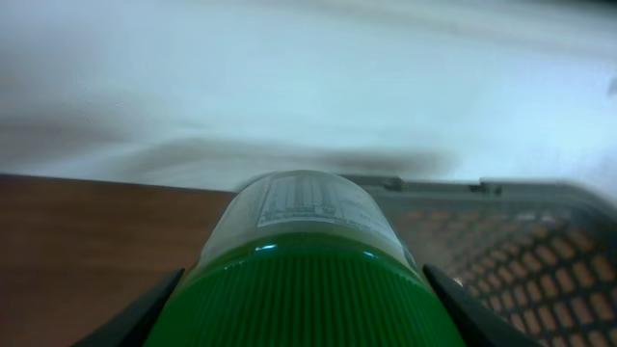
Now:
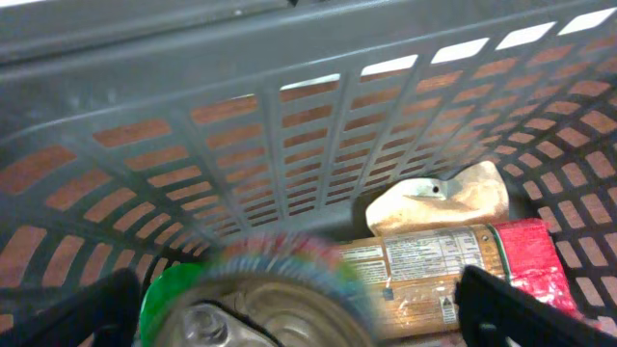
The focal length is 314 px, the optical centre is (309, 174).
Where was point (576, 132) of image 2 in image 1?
[507, 270]
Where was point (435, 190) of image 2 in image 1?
hidden
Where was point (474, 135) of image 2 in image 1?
[448, 258]
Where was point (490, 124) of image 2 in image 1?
[457, 253]
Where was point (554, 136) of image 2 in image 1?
[496, 270]
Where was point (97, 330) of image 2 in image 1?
on the gripper
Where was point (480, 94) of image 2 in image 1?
[450, 235]
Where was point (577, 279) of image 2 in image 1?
out of view
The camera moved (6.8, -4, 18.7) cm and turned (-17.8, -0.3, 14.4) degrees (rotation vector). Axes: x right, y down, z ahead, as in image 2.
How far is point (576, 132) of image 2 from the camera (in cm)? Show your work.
Match in image 1: (507, 270)
Lens distortion: small
With the camera's turn undone = (507, 270) rotated by (17.8, 0.3, -14.4) degrees = (510, 120)
Shift in x = 510 - 576 = -66 px
Pixels from centre = 510 - 309 = 201 px
Depth = (focal length · move right - pixels from centre · move ahead) / shift = (314 · 6.8 - 201 · 18.7) / (-66) = (2135.2 - 3758.7) / (-66) = -1623.5 / (-66) = 24.6 cm
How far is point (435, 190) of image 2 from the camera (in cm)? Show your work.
Match in image 1: hidden, so can't triangulate
Depth by eye ≈ 32.4 cm
